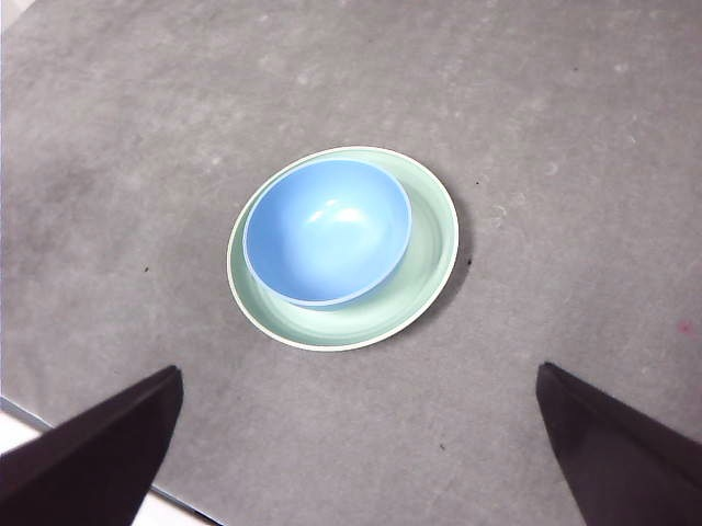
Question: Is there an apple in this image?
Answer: no

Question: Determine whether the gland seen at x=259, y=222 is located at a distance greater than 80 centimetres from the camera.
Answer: The camera can't see the gland from here.

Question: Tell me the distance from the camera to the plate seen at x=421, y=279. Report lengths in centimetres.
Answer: 41.5 centimetres

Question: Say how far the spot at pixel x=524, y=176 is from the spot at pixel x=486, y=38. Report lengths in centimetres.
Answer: 19.0 centimetres

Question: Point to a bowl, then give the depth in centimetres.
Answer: x=326, y=230, 45.4 centimetres

